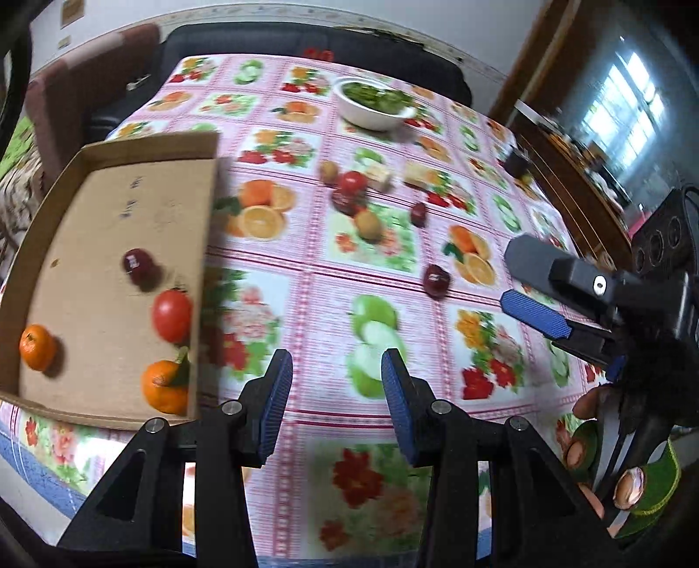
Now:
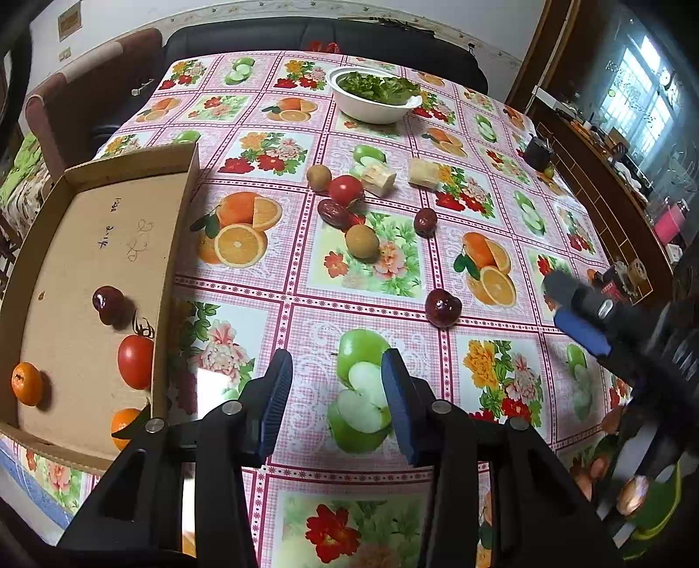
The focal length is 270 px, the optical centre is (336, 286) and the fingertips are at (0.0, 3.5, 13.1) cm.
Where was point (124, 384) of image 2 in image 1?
[158, 338]
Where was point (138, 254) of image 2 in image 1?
[166, 226]
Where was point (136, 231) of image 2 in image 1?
[162, 206]
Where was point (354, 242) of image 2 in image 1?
[361, 226]
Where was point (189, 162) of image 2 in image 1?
[210, 150]
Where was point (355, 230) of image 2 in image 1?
[361, 216]
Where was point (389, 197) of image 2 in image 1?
[387, 192]
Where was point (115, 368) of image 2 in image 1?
[148, 324]
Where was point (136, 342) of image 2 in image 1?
[172, 297]
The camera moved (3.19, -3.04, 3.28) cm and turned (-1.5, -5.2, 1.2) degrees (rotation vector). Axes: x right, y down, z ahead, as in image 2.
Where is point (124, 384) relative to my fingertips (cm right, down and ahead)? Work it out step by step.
In image 1: (158, 338)
Lens distortion: too large to triangulate
Depth ≈ 13.6 cm
Right of the camera ≈ -14.8 cm
Down from the camera ≈ 6.9 cm
From the fingertips = (right, down, depth) − fingertips = (-14.8, 6.9, 13.6) − (0.0, 3.5, 13.1) = (-14.8, 3.4, 0.5) cm
Between the fingers? no
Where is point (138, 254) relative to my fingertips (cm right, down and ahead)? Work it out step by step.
In image 1: (166, 226)
Lens distortion: too large to triangulate
Depth ≈ 18.7 cm
Right of the camera ≈ -17.1 cm
Down from the camera ≈ -2.8 cm
From the fingertips = (right, down, depth) − fingertips = (-17.1, -2.8, 18.7) − (0.0, 3.5, 13.1) = (-17.1, -6.3, 5.6) cm
Between the fingers? no
